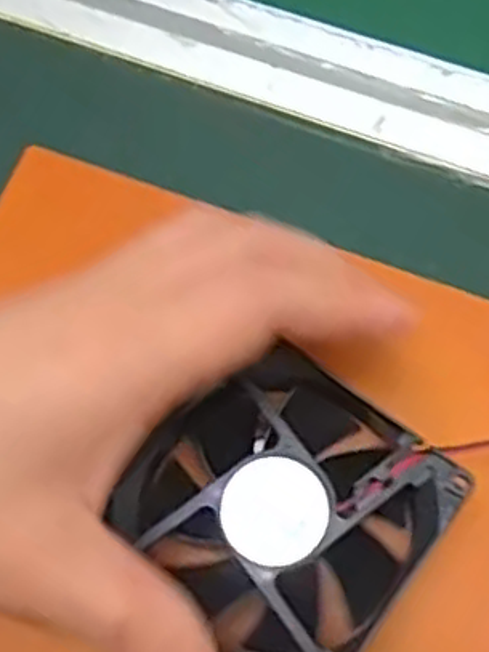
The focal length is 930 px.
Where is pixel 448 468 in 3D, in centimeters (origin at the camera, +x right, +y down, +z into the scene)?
(5.7, 4.0, 26.0)

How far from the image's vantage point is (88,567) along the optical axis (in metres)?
0.213

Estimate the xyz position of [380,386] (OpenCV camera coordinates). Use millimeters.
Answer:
(41, 18, 278)

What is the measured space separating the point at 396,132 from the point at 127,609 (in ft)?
0.672

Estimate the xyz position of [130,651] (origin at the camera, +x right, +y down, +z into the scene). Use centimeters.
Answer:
(-2.5, 7.3, 21.3)

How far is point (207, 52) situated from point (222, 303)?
0.166 metres

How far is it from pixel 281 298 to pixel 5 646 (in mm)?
146

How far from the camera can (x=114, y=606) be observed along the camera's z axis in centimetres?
21.3

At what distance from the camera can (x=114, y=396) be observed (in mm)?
216

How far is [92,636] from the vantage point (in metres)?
0.214

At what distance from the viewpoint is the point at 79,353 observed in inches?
8.46

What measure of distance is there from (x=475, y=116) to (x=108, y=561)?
219mm

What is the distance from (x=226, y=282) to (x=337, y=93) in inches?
5.80

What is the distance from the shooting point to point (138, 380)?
21.7 centimetres

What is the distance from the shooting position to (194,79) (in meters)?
0.352

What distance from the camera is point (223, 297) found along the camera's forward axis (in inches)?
8.96

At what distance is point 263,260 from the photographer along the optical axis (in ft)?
0.780
